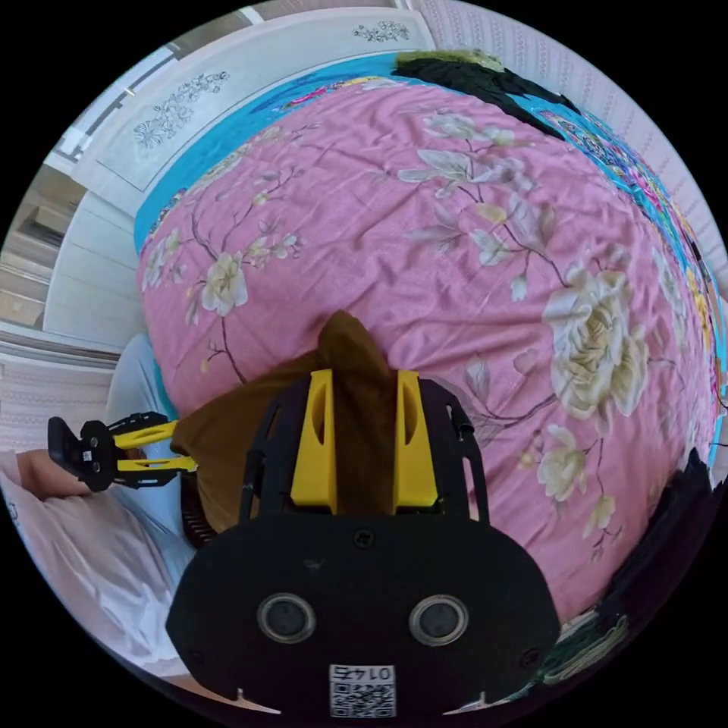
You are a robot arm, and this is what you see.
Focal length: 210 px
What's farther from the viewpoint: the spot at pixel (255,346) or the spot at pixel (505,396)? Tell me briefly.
Farther: the spot at pixel (255,346)

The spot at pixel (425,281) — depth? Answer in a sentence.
I'd estimate 16.3 cm.

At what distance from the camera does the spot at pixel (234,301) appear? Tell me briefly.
Estimated at 19.3 cm.

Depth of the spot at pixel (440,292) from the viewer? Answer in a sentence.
It's roughly 16.0 cm from the lens.

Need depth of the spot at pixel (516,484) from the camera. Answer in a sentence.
It's about 12.6 cm away.

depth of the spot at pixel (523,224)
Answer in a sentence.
The spot at pixel (523,224) sits about 14.5 cm away.

